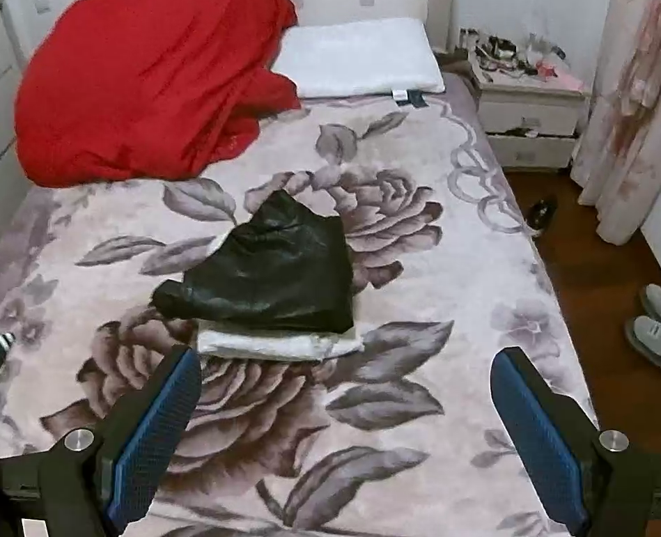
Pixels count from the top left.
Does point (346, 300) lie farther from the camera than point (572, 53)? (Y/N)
N.
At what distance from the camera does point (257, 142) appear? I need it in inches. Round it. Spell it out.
Forty-seven inches.
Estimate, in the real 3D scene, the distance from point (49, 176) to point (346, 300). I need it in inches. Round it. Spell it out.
Forty-one inches.
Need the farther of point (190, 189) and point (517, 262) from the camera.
Point (190, 189).
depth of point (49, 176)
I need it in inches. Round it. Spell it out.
Forty-four inches.
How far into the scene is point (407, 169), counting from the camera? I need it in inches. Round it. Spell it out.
Forty-three inches.
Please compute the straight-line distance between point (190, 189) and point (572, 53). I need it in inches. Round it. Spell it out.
Sixty-eight inches.
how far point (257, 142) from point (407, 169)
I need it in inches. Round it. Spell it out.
Seventeen inches.
